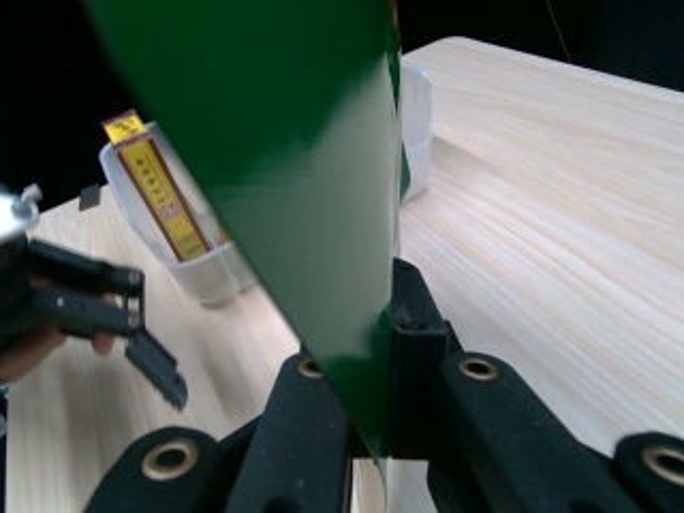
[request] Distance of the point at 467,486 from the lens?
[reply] approx. 0.066 meters
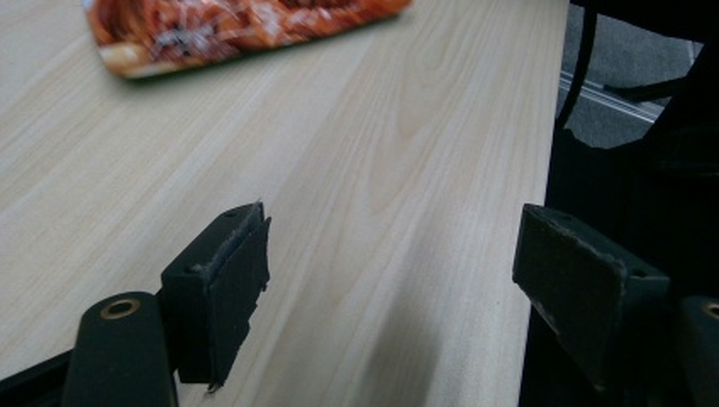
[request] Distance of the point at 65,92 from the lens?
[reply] approx. 0.158 meters
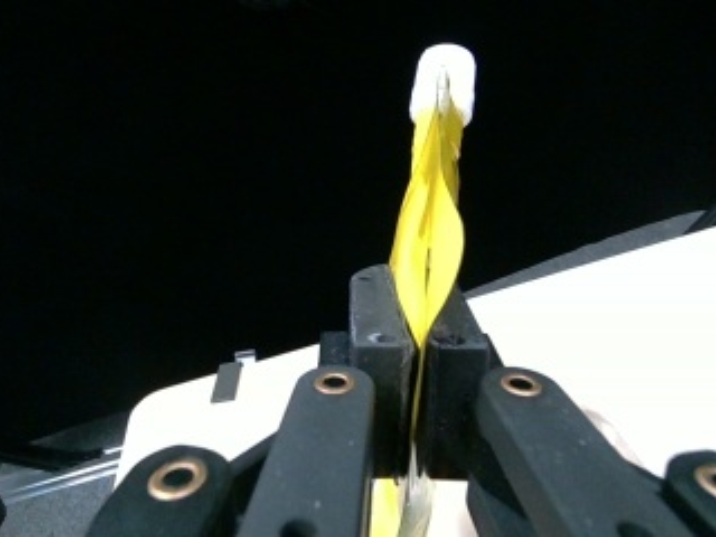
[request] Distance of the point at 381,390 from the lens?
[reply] approx. 0.077 meters
